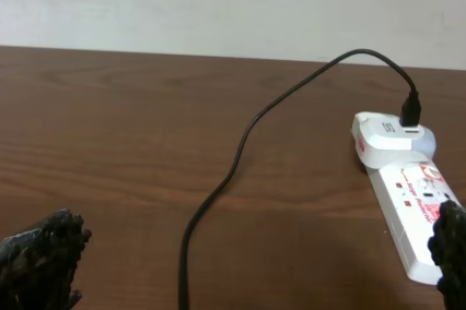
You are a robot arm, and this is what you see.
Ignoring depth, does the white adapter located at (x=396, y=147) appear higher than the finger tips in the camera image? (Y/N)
Y.
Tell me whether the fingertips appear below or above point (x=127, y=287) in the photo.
Above.
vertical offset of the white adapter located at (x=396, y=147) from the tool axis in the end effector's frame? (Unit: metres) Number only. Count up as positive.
-0.097
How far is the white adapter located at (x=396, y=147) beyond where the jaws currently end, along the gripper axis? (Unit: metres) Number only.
0.217
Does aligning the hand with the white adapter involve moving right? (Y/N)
Y.
